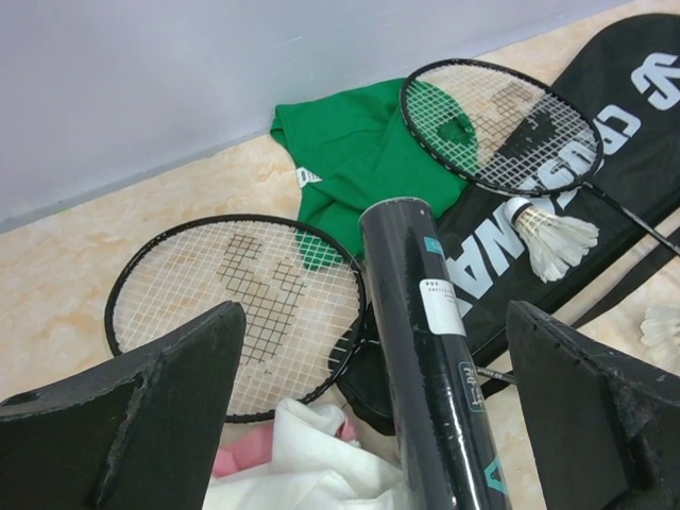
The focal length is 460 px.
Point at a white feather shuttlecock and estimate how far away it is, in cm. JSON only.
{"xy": [558, 236], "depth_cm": 42.1}
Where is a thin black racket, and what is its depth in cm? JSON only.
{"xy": [507, 135], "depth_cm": 50.4}
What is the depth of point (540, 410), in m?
0.119
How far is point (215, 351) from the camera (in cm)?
12.3
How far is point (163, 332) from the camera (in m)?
0.432
